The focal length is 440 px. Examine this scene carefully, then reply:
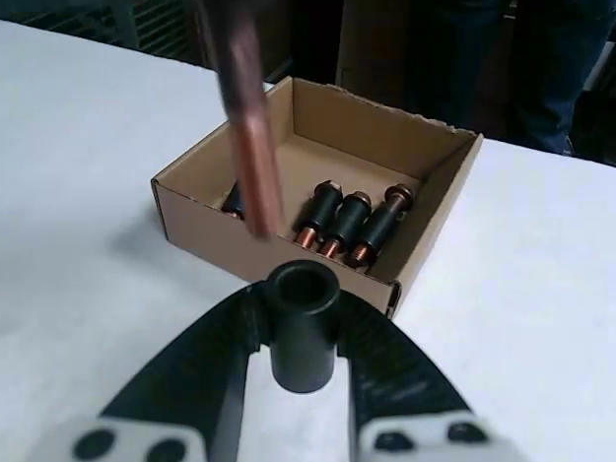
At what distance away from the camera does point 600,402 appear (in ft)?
0.733

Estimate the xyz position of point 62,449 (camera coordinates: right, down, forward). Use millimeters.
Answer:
(-39, 35, 72)

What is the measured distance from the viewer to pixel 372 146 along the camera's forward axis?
0.344m

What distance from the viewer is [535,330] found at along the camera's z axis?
0.253 meters

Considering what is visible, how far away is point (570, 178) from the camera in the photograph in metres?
0.349

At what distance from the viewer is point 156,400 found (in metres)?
0.086

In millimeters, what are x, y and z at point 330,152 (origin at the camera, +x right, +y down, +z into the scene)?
(18, -64, 360)

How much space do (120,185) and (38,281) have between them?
91mm

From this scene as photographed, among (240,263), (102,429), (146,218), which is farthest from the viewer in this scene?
(146,218)

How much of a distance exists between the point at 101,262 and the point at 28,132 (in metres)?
0.171

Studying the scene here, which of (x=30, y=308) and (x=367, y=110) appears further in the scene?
(x=367, y=110)

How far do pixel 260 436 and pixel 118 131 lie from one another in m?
0.281

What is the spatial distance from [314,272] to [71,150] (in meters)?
0.303

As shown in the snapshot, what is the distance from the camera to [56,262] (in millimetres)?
276

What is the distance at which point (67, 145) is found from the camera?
14.18 inches

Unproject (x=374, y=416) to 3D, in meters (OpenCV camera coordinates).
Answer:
(0.012, 0.034, 0.082)

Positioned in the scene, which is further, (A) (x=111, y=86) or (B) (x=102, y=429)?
(A) (x=111, y=86)

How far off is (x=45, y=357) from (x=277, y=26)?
120.1cm

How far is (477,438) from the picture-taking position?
0.076 metres

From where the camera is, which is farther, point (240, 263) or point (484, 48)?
point (484, 48)

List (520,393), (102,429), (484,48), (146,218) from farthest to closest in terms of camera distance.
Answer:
(484,48) > (146,218) > (520,393) > (102,429)

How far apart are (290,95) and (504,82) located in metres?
0.765

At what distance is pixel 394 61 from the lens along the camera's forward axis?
1.008 metres
